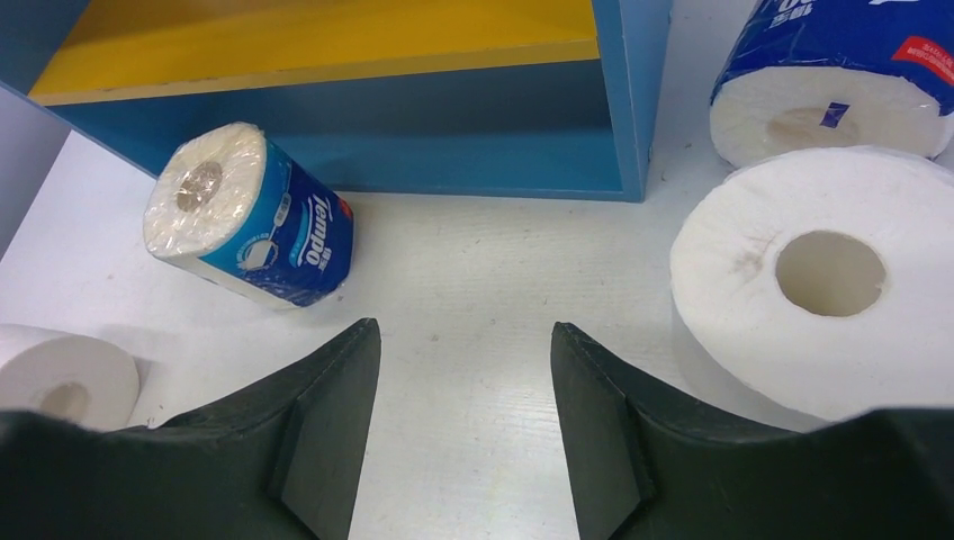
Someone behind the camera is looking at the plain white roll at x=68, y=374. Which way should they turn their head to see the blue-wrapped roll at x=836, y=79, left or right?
right
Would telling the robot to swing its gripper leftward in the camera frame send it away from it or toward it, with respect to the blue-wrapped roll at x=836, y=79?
away from it
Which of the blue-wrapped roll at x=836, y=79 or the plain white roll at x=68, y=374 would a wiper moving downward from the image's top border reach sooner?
the blue-wrapped roll
